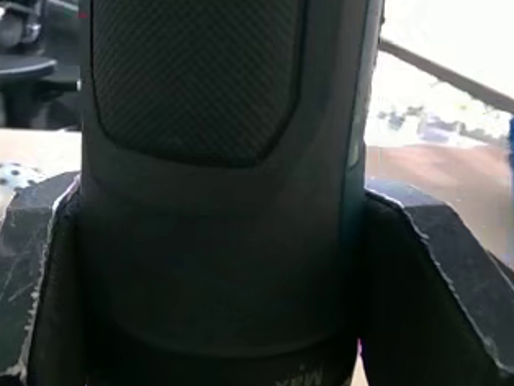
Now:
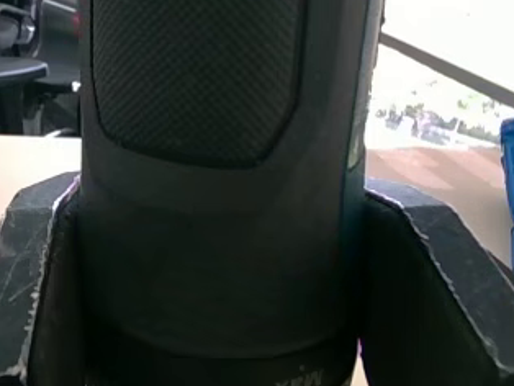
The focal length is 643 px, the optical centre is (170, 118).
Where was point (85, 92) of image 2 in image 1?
on the gripper
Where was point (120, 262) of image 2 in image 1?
on the gripper
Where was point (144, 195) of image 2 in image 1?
on the gripper
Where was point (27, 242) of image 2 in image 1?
on the gripper
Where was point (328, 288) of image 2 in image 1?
on the gripper
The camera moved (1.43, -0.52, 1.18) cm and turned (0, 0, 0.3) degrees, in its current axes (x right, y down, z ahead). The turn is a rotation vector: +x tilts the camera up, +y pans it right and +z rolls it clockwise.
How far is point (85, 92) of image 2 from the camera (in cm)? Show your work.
In image 1: it moves with the camera, so can't triangulate
Depth: about 7.1 cm
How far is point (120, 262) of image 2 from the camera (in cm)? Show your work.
In image 1: it moves with the camera, so can't triangulate
Depth: about 7.5 cm
